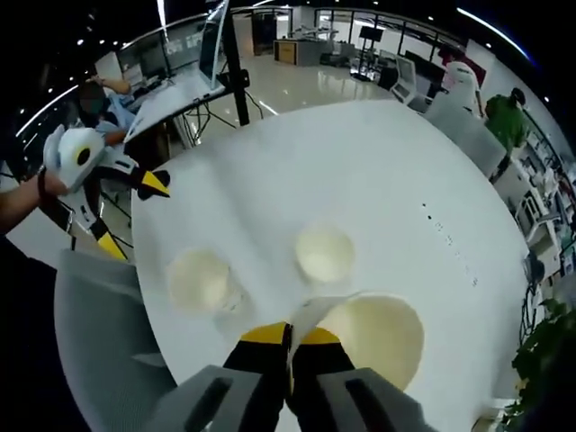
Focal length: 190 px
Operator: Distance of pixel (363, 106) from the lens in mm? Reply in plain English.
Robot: 575 mm from the camera.
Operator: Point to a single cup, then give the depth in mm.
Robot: (324, 254), 218 mm
